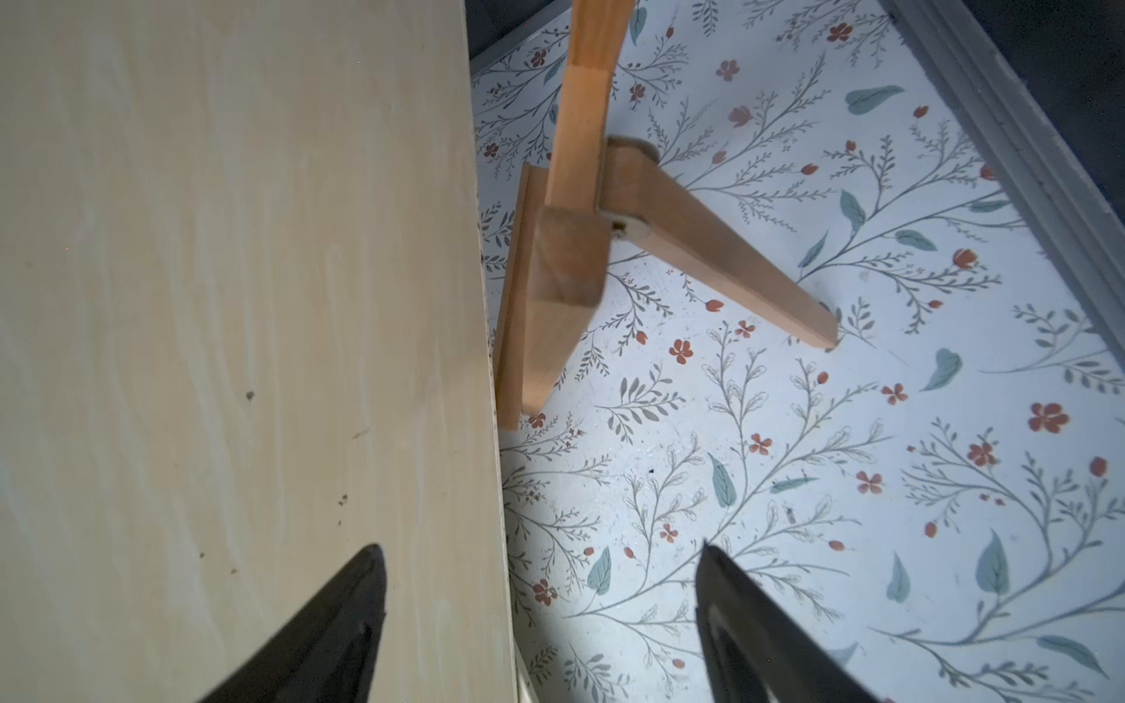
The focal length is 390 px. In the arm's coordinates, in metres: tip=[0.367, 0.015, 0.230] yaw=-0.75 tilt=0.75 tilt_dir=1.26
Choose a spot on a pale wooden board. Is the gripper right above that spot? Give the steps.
Pale wooden board: pixel (240, 242)
Where the gripper would land: (652, 477)
Gap right in the image ~ -0.107 m
Gap up in the image ~ 0.089 m
Image right, in the arm's axes = (cos(yaw), sin(yaw)) = (cos(-0.75), sin(-0.75)) = (0.732, -0.682)
Image up, in the arm's axes = (-sin(yaw), cos(yaw)) = (0.682, 0.732)
Move = gap right * image right + gap up * image up = -0.107 * (0.732, -0.682) + 0.089 * (0.682, 0.732) = (-0.018, 0.138) m
Goal = tip + move = (0.367, 0.015) + (-0.018, 0.138) = (0.349, 0.153) m
Distance to move = sqrt((-0.018)**2 + 0.138**2) = 0.139 m
Lined up (within 0.02 m)? 0.139 >= 0.02, so no
